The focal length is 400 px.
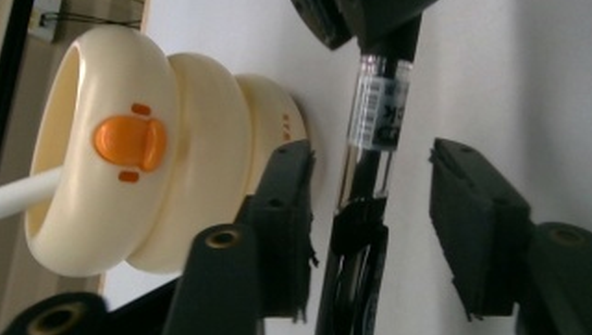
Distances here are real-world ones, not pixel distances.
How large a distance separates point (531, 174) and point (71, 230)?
149 millimetres

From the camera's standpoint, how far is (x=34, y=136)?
1.309 m

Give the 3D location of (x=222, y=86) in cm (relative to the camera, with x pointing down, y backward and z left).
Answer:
(-3.4, -17.1, 3.0)

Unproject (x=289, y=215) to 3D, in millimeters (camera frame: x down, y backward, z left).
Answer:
(9, -73, 1)

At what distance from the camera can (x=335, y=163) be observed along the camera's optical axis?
0.183 metres

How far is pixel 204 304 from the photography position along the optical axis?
0.057 metres

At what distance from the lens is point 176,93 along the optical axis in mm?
155

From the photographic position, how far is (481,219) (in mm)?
70

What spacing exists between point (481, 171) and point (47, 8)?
1597 mm

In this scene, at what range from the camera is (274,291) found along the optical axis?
0.077 meters

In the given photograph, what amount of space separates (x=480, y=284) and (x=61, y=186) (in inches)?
5.14

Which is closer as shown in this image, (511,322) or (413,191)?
(511,322)

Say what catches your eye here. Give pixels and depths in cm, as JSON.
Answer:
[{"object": "black grip", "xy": [356, 269], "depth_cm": 9.6}]

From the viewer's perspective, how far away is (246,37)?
269 mm

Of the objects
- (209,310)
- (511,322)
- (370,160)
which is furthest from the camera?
(511,322)

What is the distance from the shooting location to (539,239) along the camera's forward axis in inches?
2.55

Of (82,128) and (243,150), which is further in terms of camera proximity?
(243,150)
